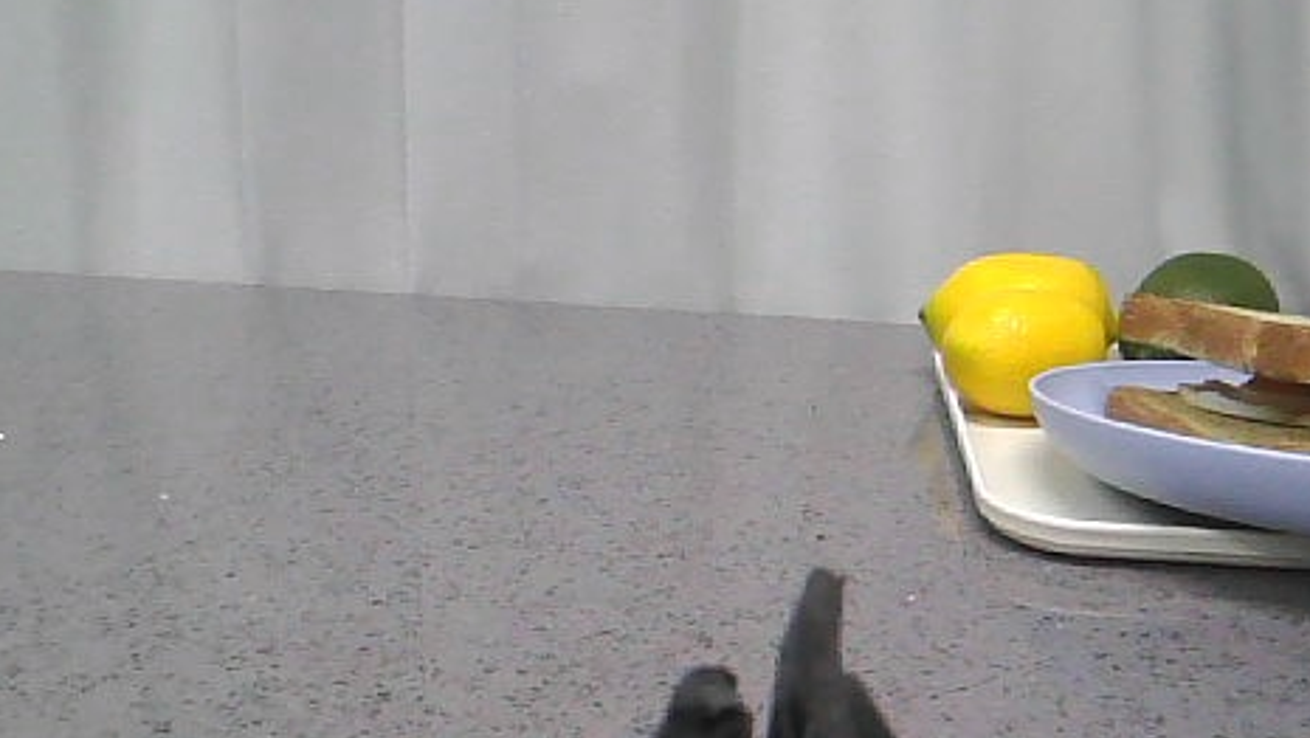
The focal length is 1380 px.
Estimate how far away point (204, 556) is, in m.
0.423
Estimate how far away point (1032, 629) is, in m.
0.402
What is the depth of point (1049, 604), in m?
0.420
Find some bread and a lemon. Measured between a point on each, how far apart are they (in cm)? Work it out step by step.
Bread: pixel (1280, 347), depth ≈ 44.0 cm
Lemon: pixel (1018, 333), depth ≈ 57.5 cm
Offset across the image ≈ 6.2 cm
Depth offset = 57.5 - 44.0 = 13.5 cm
Distance = √(offset across the image² + depth offset²) = √(6.2² + 13.5²) = 14.9 cm
